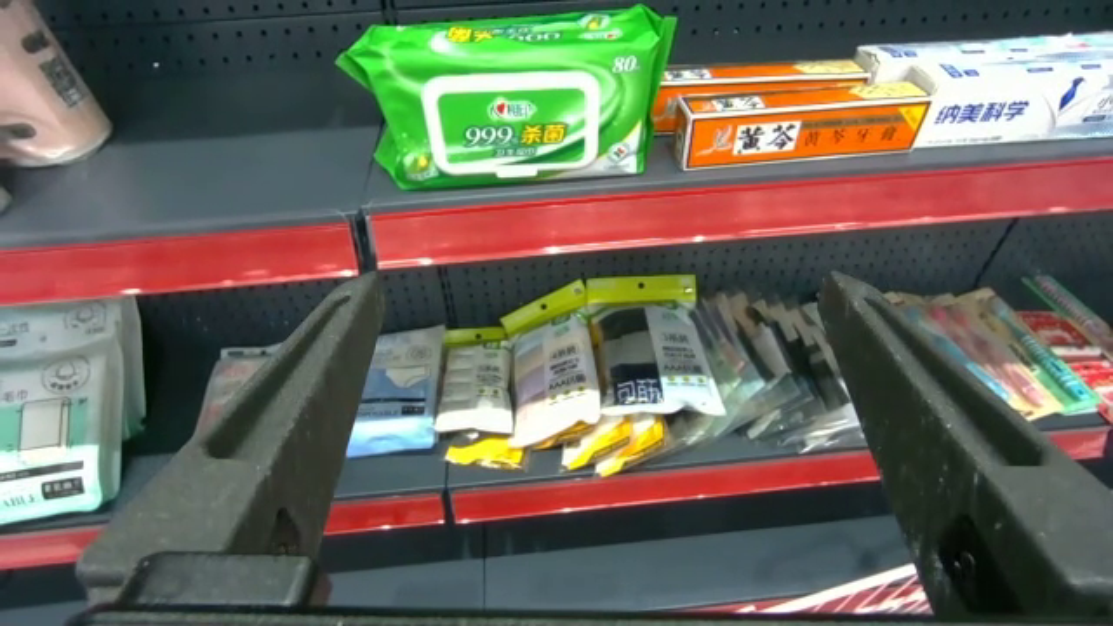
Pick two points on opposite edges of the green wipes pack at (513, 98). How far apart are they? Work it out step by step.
Actual size ≈ 18.0 cm
Edges: (383, 109), (655, 88)
Size in pixels = √((655 − 383)² + (109 − 88)²) = 273 px
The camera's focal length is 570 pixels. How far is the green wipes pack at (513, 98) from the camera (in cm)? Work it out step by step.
Depth = focal length × actual size / size in pixels = 570 × 18.0 / 273 = 37.6 cm
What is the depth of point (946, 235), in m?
0.862
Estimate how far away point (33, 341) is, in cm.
74.5
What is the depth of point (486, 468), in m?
0.719
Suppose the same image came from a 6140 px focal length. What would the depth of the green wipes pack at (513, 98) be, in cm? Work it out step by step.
Depth = focal length × actual size / size in pixels = 6140 × 18.0 / 273 = 404.8 cm
